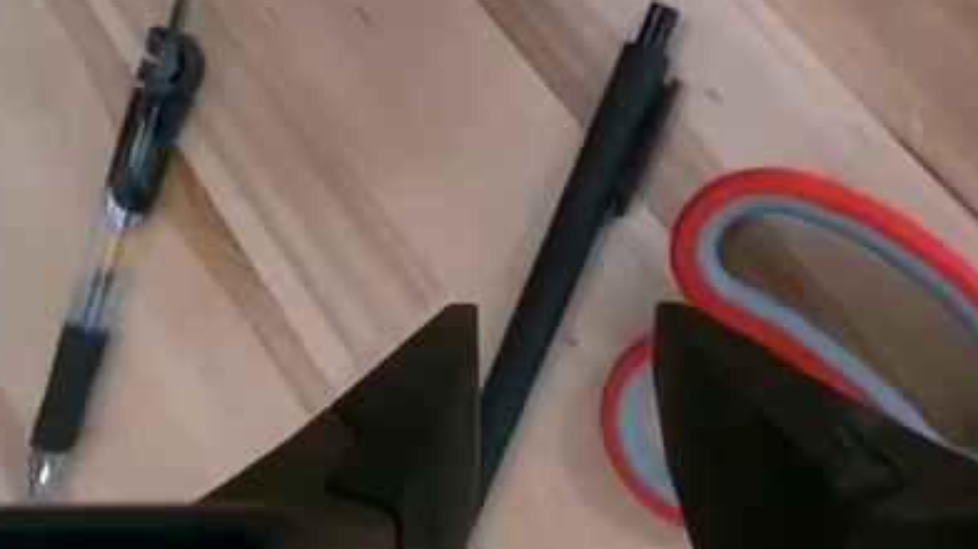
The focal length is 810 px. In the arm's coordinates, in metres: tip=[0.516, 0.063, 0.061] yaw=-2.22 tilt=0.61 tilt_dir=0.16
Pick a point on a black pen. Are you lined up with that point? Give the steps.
Black pen: pixel (597, 210)
Where the gripper would land if lowered vertically: (687, 306)
Gap right in the picture ≈ -0.017 m
Gap up in the picture ≈ 0.020 m
Picture right, in the arm's axes = (cos(yaw), sin(yaw)) = (cos(-2.22), sin(-2.22)) = (-0.605, -0.797)
Picture up, in the arm's axes = (-sin(yaw), cos(yaw)) = (0.797, -0.605)
Move = gap right × picture right + gap up × picture up = -0.017 × (-0.605, -0.797) + 0.020 × (0.797, -0.605) = (0.026, 0.001) m
Goal = tip + move = (0.516, 0.063) + (0.026, 0.001) = (0.542, 0.064) m
Length of the move = √(0.026² + 0.001²) = 0.026 m
Lined up (within 0.02 m)? 0.026 ≥ 0.02, so no
